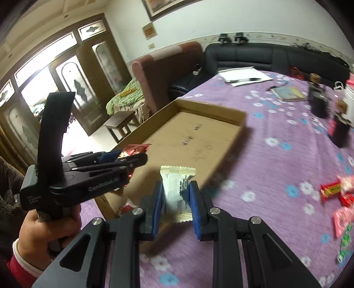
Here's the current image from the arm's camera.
camera range to the white sachet located at x=176, y=190 (metres)	0.11
camera range to the point at x=186, y=226 (metres)	0.16
camera range to the point at x=275, y=200 (metres)	0.14
camera range to the point at x=82, y=211 (metres)	0.22
camera range to the point at x=87, y=113 (metres)	2.47
camera range to the point at x=89, y=60 (metres)	2.01
the point at x=239, y=88 z distance from camera (metres)	0.39
